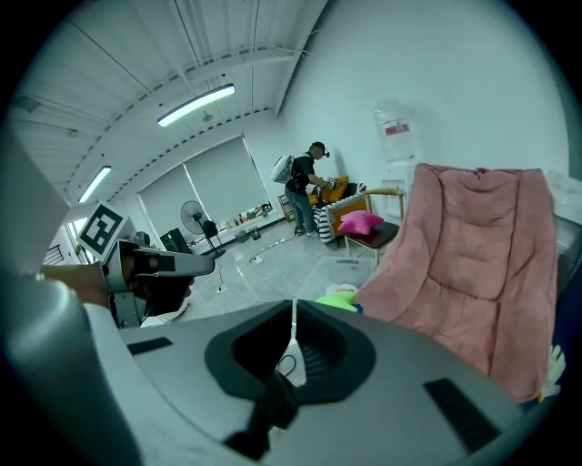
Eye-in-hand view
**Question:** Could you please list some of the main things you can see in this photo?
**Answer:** Padded pink seat, fan, person, pillow, chair, ceiling lights

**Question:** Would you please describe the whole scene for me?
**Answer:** This is a wide, fisheye view of a bright room with pale walls, a ribbed ceiling and a grey floor. A person wearing a backpack and a head-mounted device stands towards the back near some furniture, while a large padded pink seat fills much of the right side. On the left, a hand holds a device with a black-and-white square marker on it.

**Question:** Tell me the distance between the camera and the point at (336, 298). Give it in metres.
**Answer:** 0.74

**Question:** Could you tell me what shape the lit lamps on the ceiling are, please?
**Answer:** They are long, straight and narrow, like tubes or bars.

